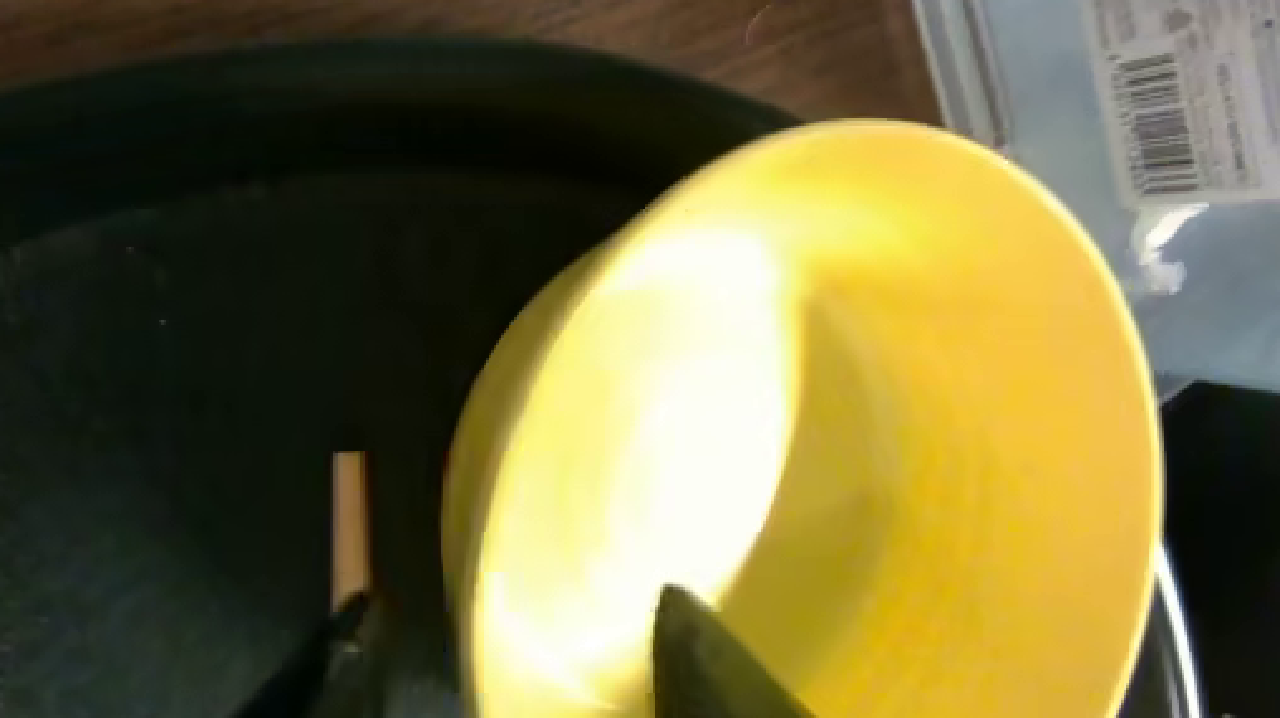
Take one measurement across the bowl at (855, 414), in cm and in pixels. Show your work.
Real size ≈ 11.1 cm
Opposite edges: (449, 457), (1162, 457)
Size in pixels = 1162 − 449 = 713 px
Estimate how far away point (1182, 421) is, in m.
0.20
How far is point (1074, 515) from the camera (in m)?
0.14
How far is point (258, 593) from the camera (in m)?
0.13
